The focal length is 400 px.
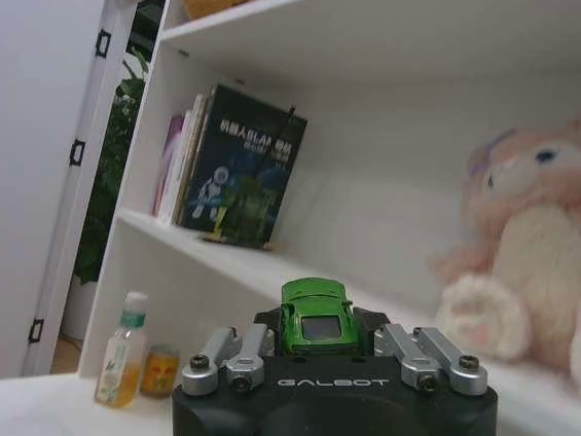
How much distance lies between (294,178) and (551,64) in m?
0.454

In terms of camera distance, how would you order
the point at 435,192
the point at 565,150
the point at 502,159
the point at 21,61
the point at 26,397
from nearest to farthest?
1. the point at 565,150
2. the point at 502,159
3. the point at 435,192
4. the point at 26,397
5. the point at 21,61

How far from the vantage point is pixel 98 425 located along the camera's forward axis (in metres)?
0.659

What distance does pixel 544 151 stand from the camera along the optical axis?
394 millimetres

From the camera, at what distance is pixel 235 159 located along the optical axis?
73.7 cm

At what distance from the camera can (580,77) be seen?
0.463m

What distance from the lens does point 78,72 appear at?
1.943 m

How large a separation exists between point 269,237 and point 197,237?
8.12 inches

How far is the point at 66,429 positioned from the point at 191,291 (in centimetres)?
36.2

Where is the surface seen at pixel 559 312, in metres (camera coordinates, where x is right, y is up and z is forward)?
(0.225, -0.079, 0.326)

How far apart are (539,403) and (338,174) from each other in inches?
20.18

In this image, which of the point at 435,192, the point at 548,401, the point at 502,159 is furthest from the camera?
the point at 435,192

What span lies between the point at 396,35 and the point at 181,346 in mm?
779

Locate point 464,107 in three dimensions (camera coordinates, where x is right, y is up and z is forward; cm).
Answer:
(24.4, 15.5, 56.2)

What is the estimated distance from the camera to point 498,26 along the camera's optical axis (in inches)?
16.68

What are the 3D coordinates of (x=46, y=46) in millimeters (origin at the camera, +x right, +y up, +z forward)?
(-1094, 769, 1840)

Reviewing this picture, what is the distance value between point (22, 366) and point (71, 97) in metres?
1.322

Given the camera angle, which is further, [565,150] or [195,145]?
[195,145]

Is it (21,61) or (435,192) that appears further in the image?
(21,61)

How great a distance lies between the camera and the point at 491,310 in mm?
315

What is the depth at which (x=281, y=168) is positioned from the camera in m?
0.786

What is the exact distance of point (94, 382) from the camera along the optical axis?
79.1 cm

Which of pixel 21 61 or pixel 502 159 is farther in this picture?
pixel 21 61
